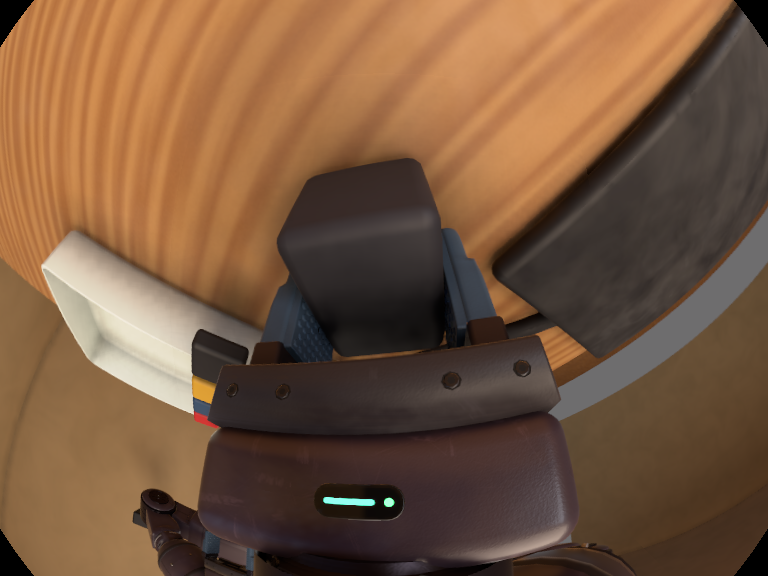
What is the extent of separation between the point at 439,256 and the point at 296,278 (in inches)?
1.84

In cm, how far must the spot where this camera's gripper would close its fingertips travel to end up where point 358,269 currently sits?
4.8

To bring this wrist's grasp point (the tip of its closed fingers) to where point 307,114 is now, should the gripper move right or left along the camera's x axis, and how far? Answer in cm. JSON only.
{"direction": "left", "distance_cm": 2.9}

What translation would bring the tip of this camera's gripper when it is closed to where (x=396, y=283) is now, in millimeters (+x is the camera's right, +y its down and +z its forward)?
(6, 7, -42)

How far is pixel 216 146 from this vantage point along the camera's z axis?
9.7cm

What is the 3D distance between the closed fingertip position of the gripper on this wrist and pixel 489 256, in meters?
0.065

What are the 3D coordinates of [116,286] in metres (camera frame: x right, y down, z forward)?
(-0.184, -0.001, 0.124)

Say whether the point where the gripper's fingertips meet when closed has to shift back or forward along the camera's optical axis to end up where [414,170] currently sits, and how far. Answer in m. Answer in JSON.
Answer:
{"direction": "back", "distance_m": 0.038}

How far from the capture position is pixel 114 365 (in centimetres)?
21.2

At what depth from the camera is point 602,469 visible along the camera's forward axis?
2.543m

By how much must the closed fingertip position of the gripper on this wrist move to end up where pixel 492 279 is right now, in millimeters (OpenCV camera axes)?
(69, 4, 30)

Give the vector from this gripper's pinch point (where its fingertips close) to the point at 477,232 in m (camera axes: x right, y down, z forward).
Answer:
(0.051, -0.020, 0.005)

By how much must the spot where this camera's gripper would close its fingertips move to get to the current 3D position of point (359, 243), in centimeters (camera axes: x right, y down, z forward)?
(-0.5, -0.4, -5.4)

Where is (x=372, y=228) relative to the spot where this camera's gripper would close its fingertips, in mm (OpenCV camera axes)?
(-1, -8, -57)

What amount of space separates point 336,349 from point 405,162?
0.085 metres

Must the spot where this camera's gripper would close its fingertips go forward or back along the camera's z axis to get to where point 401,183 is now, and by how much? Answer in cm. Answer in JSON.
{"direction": "back", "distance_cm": 4.6}

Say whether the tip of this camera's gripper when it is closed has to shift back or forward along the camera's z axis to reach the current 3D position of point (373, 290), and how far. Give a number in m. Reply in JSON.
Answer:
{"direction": "back", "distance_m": 0.040}

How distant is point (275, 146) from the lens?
3.97 inches

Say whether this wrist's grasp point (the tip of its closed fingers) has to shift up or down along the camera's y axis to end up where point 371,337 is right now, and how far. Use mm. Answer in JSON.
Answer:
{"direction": "down", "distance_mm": 29}

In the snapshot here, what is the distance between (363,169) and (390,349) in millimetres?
77
